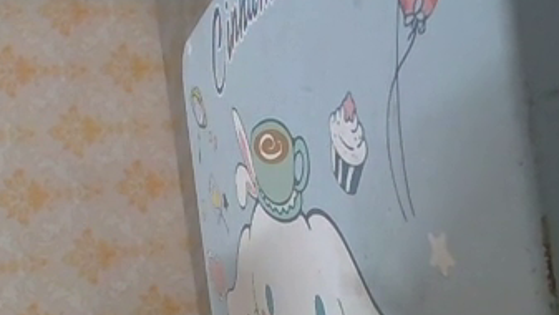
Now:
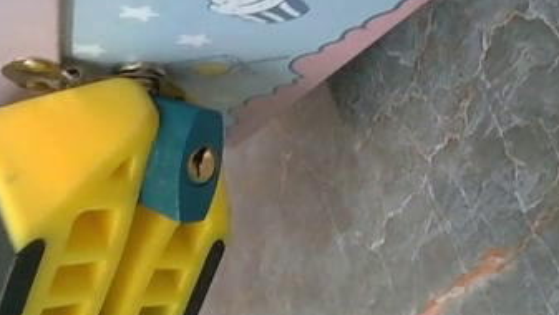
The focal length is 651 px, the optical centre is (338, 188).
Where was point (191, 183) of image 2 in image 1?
moved
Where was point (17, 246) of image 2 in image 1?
out of view
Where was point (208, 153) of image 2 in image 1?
moved
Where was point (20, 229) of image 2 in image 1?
out of view
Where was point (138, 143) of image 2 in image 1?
out of view
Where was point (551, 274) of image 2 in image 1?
out of view
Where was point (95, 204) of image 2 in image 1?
out of view
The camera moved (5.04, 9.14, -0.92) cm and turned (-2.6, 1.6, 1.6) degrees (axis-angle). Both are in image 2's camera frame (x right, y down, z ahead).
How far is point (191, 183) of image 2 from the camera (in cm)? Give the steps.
Same point in image 1: it moved, so can't triangulate
Depth by eye ≈ 14.0 cm
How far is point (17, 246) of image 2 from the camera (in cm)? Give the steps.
Same point in image 1: out of view, so can't triangulate
Depth by eye ≈ 12.4 cm
